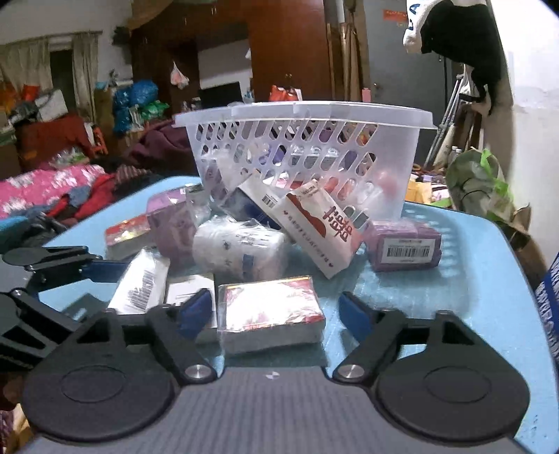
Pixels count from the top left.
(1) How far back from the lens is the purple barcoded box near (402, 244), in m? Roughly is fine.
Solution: 0.19
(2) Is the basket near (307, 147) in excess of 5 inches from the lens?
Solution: Yes
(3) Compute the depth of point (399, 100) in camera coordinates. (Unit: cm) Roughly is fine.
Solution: 207
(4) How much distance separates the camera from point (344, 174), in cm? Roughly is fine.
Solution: 22
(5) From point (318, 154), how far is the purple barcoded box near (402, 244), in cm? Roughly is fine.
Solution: 10
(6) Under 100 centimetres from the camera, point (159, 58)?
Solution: No
